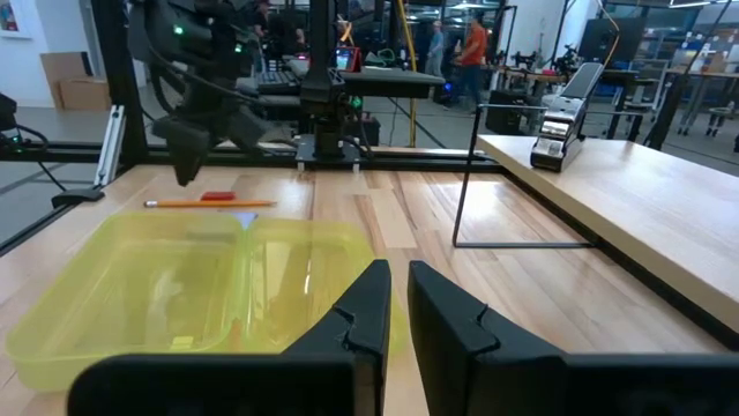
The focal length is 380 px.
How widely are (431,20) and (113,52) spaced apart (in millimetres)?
4070

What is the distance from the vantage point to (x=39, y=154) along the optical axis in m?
0.663

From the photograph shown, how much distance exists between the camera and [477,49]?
420.9 cm

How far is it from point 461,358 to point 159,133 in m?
0.441

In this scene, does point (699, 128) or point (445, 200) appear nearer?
point (445, 200)

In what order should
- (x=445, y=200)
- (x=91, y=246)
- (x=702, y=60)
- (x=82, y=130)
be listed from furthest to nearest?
(x=702, y=60), (x=82, y=130), (x=445, y=200), (x=91, y=246)

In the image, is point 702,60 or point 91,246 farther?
point 702,60

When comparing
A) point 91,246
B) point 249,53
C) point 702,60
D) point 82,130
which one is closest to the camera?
point 91,246

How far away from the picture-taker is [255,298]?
378mm

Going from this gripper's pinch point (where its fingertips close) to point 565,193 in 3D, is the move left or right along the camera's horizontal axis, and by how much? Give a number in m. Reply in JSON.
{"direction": "right", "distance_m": 0.136}

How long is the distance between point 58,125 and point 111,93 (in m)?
3.202

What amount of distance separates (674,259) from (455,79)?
4.509m

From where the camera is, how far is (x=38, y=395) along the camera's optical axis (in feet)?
0.864

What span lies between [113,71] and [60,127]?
3.110 meters

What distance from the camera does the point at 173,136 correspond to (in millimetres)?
413

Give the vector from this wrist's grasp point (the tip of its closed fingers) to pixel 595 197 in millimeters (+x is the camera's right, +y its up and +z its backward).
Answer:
(155, 28, -161)

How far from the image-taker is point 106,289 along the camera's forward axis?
0.363 meters

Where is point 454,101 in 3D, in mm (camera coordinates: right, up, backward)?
(1023, 1286, -4400)

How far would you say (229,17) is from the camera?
0.428 m

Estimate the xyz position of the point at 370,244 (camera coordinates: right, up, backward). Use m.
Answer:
(0.003, -0.045, -0.489)

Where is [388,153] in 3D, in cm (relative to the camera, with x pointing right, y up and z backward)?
(4.6, 12.5, -82.0)

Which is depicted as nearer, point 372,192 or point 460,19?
point 372,192

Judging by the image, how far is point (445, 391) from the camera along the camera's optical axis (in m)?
0.076

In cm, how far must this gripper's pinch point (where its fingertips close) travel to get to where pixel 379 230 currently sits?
41.6

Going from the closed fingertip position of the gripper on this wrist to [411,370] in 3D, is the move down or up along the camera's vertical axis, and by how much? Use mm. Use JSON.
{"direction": "down", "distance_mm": 114}

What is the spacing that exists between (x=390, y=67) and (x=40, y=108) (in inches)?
147.21

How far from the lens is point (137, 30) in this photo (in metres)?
0.385
